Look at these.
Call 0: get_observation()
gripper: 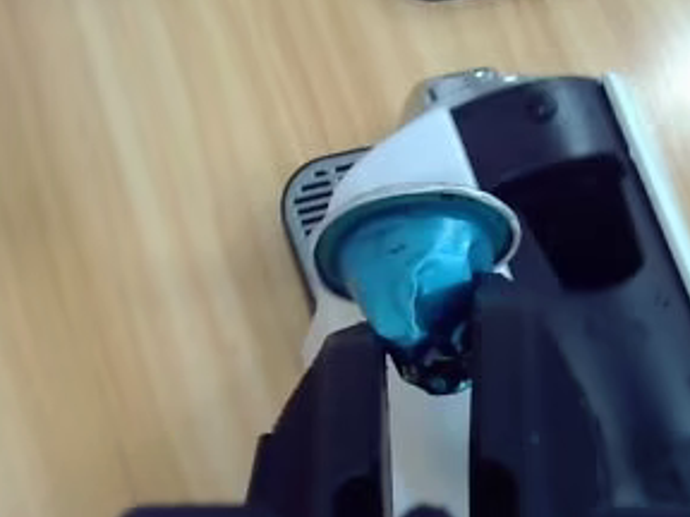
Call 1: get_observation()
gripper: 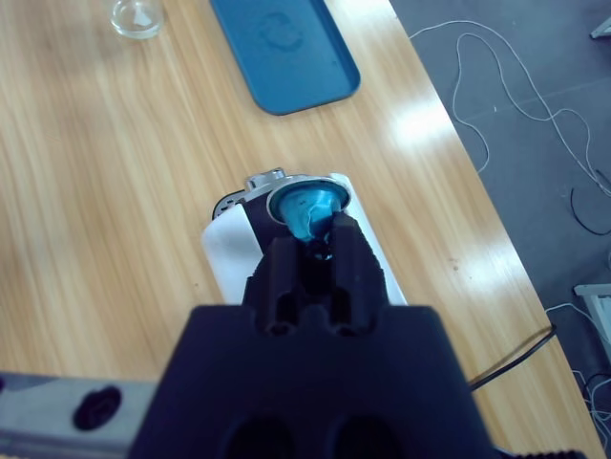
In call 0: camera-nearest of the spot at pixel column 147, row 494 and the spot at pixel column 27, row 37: The spot at pixel column 147, row 494
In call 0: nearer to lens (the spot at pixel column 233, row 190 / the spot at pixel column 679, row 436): The spot at pixel column 679, row 436
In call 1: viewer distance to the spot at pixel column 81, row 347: 29 centimetres
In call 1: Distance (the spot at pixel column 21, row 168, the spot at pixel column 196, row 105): 21 centimetres
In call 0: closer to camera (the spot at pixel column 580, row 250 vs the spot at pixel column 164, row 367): The spot at pixel column 580, row 250
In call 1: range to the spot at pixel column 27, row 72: 33 centimetres
